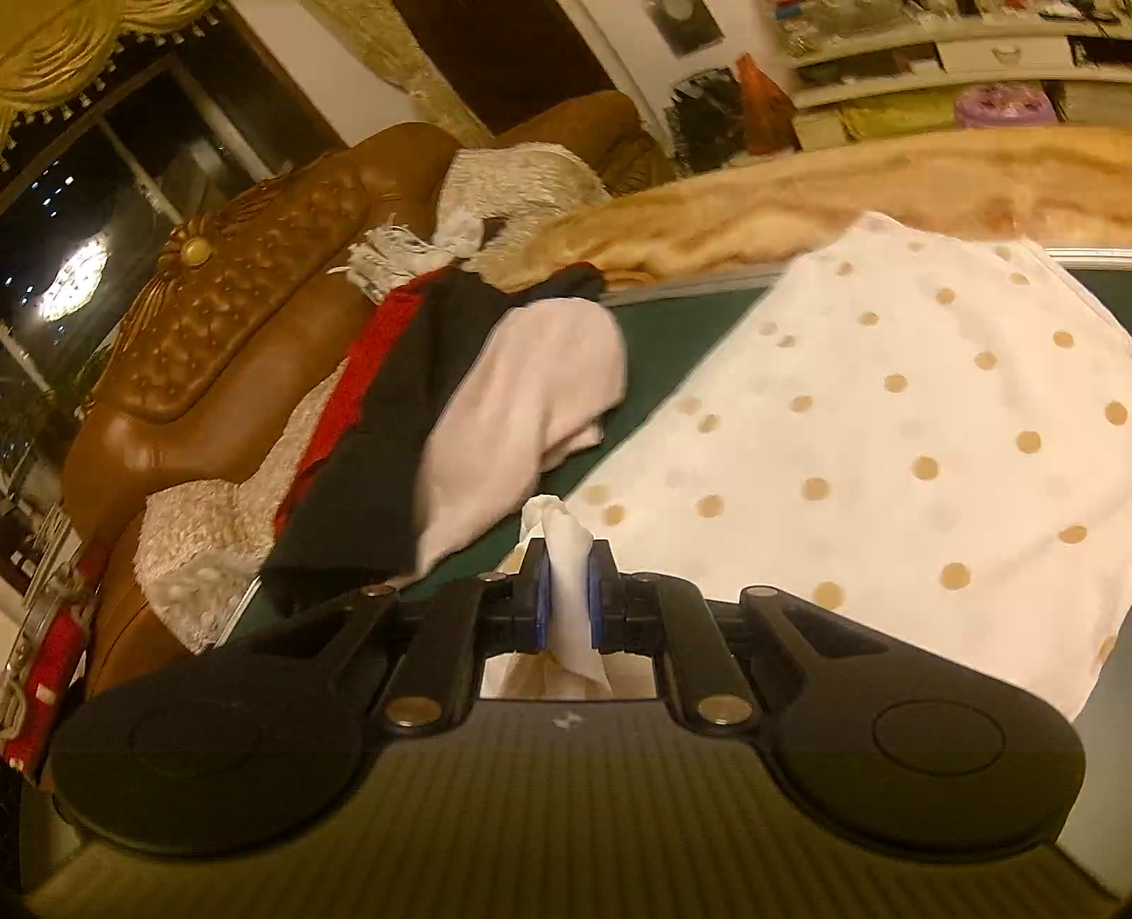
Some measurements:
Distance of the pink garment near (548, 371) from the lens?
A. 0.351 metres
B. 0.168 metres
-> A.
which is deeper the red garment near (395, 314) or the white dotted garment near (905, 442)
A. the white dotted garment
B. the red garment
-> B.
Give the true size of the pink garment near (548, 371) along its longest axis.
A. 0.119 metres
B. 0.208 metres
-> B.
